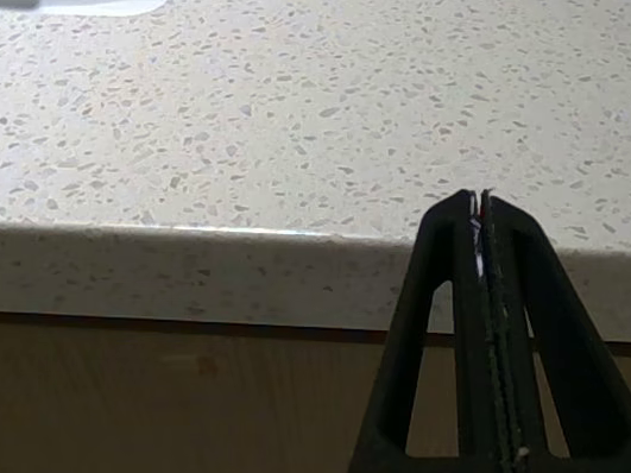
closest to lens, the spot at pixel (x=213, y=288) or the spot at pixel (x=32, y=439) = spot at pixel (x=213, y=288)
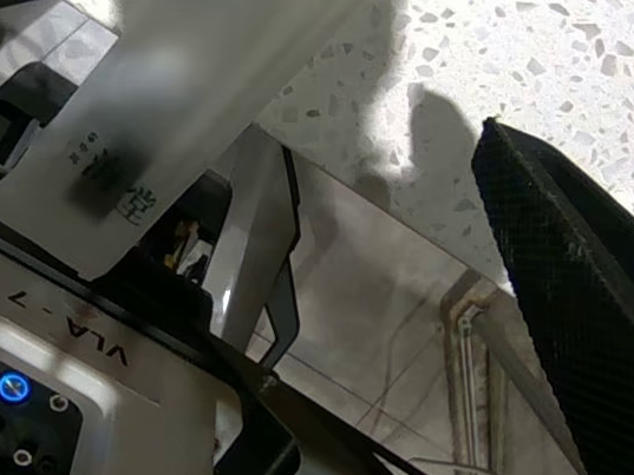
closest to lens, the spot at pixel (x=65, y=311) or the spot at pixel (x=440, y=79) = spot at pixel (x=440, y=79)
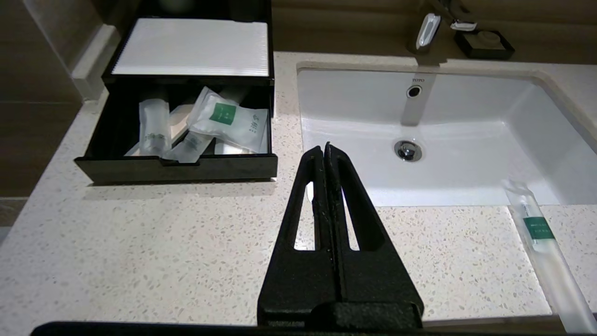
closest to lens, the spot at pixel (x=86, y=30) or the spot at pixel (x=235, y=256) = spot at pixel (x=235, y=256)
